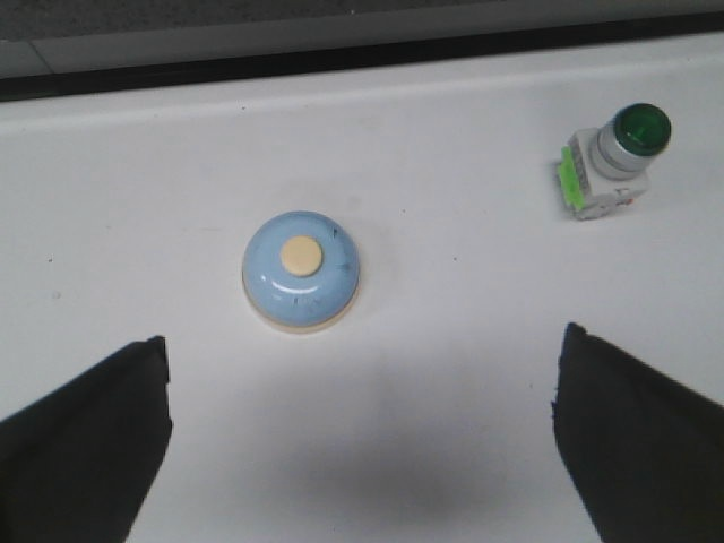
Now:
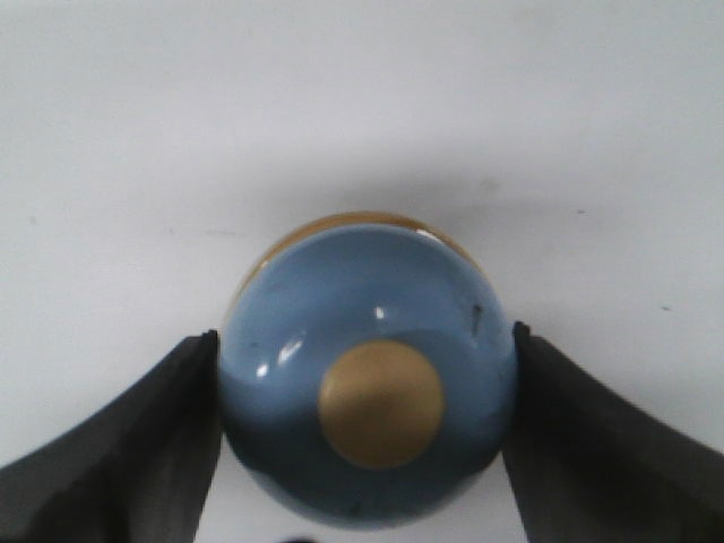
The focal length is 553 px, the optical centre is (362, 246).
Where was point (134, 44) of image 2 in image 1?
[172, 134]
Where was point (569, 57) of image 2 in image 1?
[402, 133]
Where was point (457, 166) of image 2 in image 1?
[346, 189]
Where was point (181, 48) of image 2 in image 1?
[197, 134]
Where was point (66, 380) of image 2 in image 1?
[128, 309]
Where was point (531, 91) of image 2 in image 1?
[383, 150]
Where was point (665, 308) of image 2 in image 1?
[464, 258]
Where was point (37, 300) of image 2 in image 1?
[114, 266]
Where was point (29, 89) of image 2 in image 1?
[115, 157]
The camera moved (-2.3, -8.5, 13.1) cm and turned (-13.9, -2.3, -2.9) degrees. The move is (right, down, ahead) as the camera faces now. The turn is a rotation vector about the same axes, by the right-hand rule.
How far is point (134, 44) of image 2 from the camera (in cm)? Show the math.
Same point in image 1: (172, 134)
Lens distortion: small
Without the rotation = (172, 134) rotated by (13.9, 2.3, 2.9) degrees = (191, -23)
Shift in y = -23 - 44 = -67 px
Pixels from centre = -23 - 246 = -269 px
Depth = (focal length · move down - pixels from centre · move ahead) / shift = (553 · (-8.5) - (-269) · 13.1) / (-67) = (-4700.5 - (-3523.9)) / (-67) = -1176.6 / (-67) = 17.6 cm
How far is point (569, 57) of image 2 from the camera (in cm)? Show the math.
Same point in image 1: (402, 133)
Lens distortion: small
Without the rotation = (402, 133) rotated by (13.9, 2.3, 2.9) degrees = (439, -15)
Shift in x = 439 - 569 = -130 px
Pixels from centre = 439 - 362 = 77 px
Depth = (focal length · move right - pixels from centre · move ahead) / shift = (553 · (-2.3) - 77 · 13.1) / (-130) = (-1271.9 - 1008.7) / (-130) = -2280.6 / (-130) = 17.5 cm
